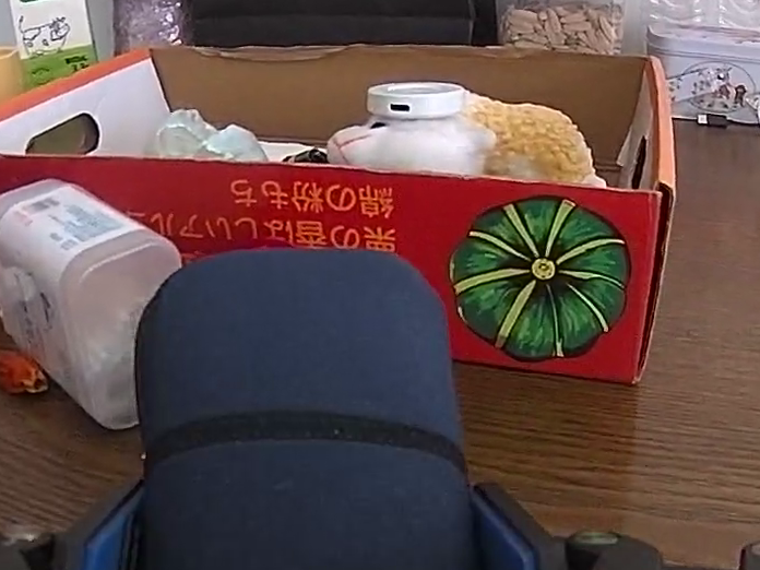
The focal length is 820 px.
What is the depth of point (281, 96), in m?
0.502
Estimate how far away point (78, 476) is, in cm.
24.3
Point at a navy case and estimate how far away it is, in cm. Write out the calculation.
Position in the image: (299, 447)
Edge pixels: (143, 486), (470, 494)
Apparent size = √((470 − 143)² + (494 − 486)²) = 327 px
Actual size ≈ 4.7 cm
Distance = focal length × actual size ÷ apparent size = 820 × 4.7 ÷ 327 = 11.8 cm
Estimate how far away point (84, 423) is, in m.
0.269
